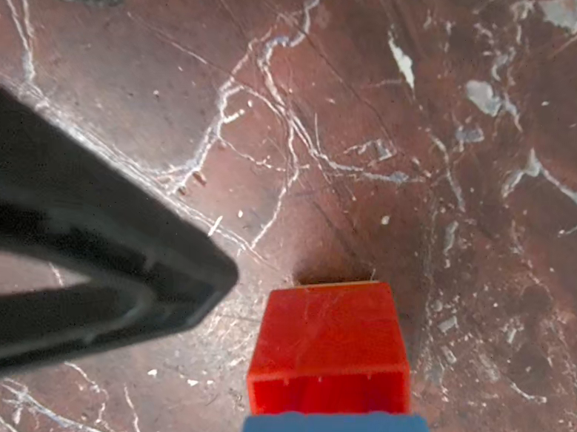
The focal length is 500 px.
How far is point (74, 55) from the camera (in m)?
0.15
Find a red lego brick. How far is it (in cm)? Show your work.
Pixel: (331, 359)
Edges: (255, 348), (404, 348)
Apparent size = 404 − 255 = 149 px
True size ≈ 3.1 cm
Distance from the camera = focal length × true size ÷ apparent size = 500 × 3.1 ÷ 149 = 10.4 cm
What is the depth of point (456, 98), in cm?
15.8
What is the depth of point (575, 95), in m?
0.16
